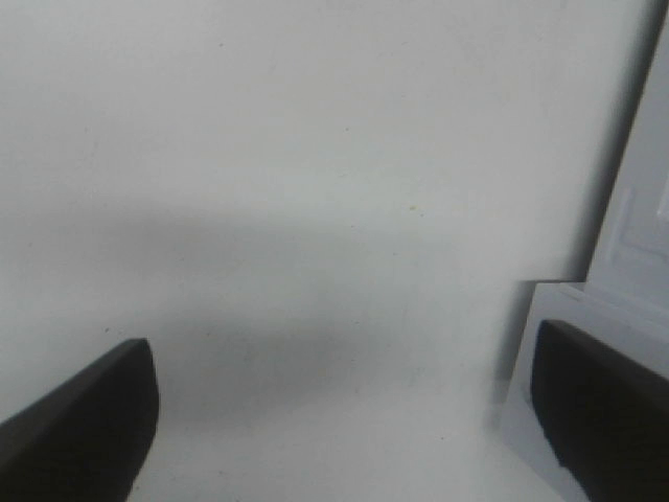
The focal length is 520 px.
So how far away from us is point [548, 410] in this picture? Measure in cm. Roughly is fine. approx. 11 cm
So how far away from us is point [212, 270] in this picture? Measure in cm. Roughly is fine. approx. 21 cm
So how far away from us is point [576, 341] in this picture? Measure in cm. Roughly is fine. approx. 10 cm
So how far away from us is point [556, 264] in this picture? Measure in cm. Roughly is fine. approx. 28 cm
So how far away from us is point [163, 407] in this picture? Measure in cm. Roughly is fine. approx. 22 cm
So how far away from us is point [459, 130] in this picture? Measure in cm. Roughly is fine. approx. 24 cm
